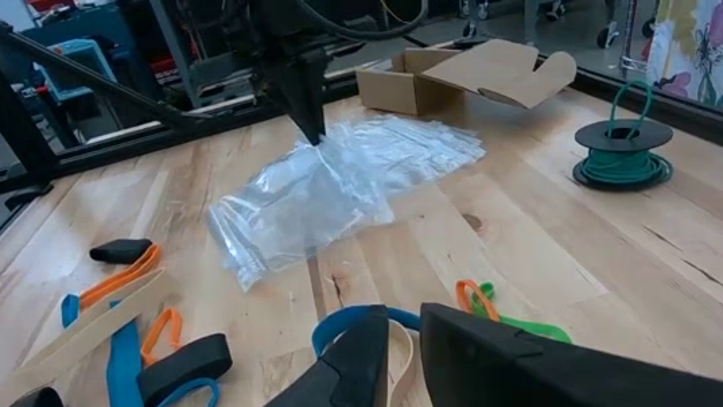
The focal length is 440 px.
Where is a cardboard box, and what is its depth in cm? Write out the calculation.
Location: (415, 82)
Opposite edges: (358, 83), (575, 70)
Apparent span = sqrt((575 - 358)**2 + (83 - 70)**2) = 217 px
Real span ~ 27.0 cm
Distance from the camera = focal length * real span / apparent span = 440 * 27.0 / 217 = 54.7 cm
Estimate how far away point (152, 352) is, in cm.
29.8
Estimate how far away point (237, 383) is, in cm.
26.1
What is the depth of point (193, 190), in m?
0.513
